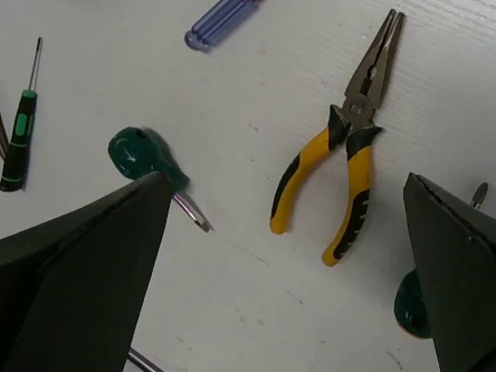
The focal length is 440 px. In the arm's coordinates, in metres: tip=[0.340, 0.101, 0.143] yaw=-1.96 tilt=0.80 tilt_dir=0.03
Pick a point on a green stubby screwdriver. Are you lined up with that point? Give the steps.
Green stubby screwdriver: at (143, 156)
Going straight down, the gripper lands at: (374, 131)
Gap right in the image ≈ -0.164 m
Gap up in the image ≈ -0.029 m
Image right, in the arm's axes = (cos(yaw), sin(yaw)) = (cos(-1.96), sin(-1.96)) = (-0.379, -0.925)
Image up, in the arm's axes = (-sin(yaw), cos(yaw)) = (0.925, -0.379)
Move = gap right × image right + gap up × image up = -0.164 × (-0.379, -0.925) + (-0.029) × (0.925, -0.379) = (0.035, 0.163) m
Goal = tip + move = (0.340, 0.101) + (0.035, 0.163) = (0.375, 0.264) m
Distance to move = √(0.035² + 0.163²) = 0.167 m
Lined up (within 0.02 m)? 0.167 ≥ 0.02, so no
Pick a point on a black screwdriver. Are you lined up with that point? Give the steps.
Black screwdriver: at (17, 129)
Going straight down, the gripper lands at: (374, 131)
Gap right in the image ≈ -0.318 m
Gap up in the image ≈ -0.021 m
Image right, in the arm's axes = (cos(yaw), sin(yaw)) = (cos(-1.96), sin(-1.96)) = (-0.379, -0.925)
Image up, in the arm's axes = (-sin(yaw), cos(yaw)) = (0.925, -0.379)
Move = gap right × image right + gap up × image up = -0.318 × (-0.379, -0.925) + (-0.021) × (0.925, -0.379) = (0.101, 0.302) m
Goal = tip + move = (0.340, 0.101) + (0.101, 0.302) = (0.441, 0.403) m
Distance to move = √(0.101² + 0.302²) = 0.318 m
Lined up (within 0.02 m)? 0.318 ≥ 0.02, so no
